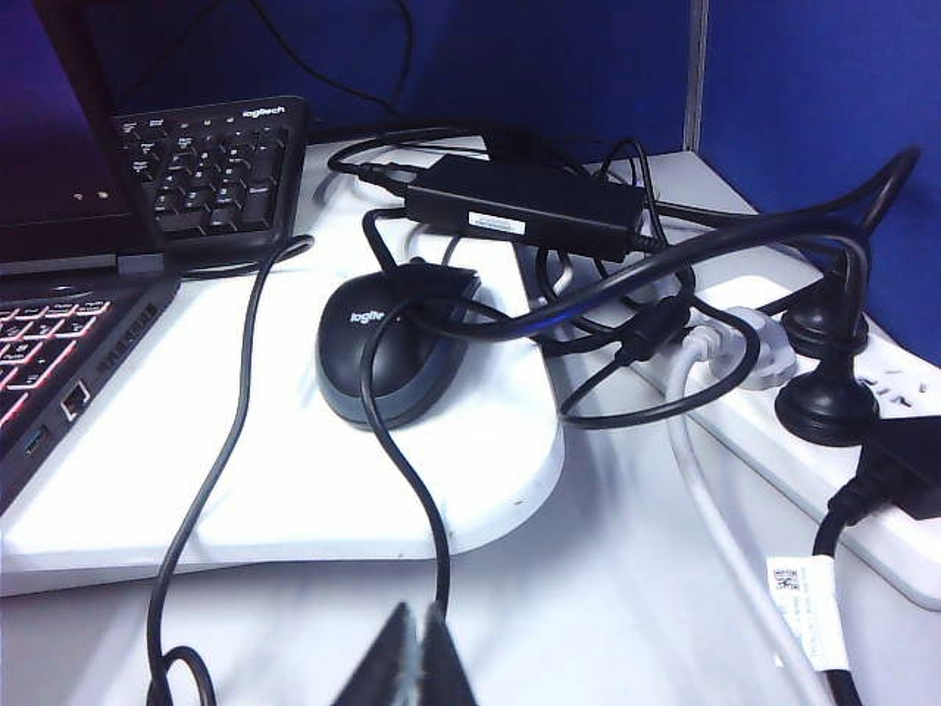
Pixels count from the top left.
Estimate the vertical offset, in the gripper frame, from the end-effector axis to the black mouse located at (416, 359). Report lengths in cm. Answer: The gripper should go 5.0 centimeters down.
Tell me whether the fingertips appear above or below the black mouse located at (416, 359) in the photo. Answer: The fingertips appear below the black mouse located at (416, 359) in the photo.
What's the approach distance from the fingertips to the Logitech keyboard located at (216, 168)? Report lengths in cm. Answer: 35.4 centimeters ahead.
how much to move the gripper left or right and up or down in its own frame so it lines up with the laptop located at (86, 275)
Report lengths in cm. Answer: Go 20.1 centimeters left and 6.8 centimeters down.
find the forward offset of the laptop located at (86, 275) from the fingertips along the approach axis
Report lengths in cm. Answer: Something like 25.2 centimeters.
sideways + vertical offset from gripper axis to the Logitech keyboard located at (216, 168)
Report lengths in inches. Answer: Go 6.4 inches left and 1.6 inches down.
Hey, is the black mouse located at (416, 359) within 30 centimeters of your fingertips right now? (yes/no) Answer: Yes
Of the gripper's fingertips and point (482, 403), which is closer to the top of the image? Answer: Point (482, 403) is nearer the top of the image than the gripper's fingertips.
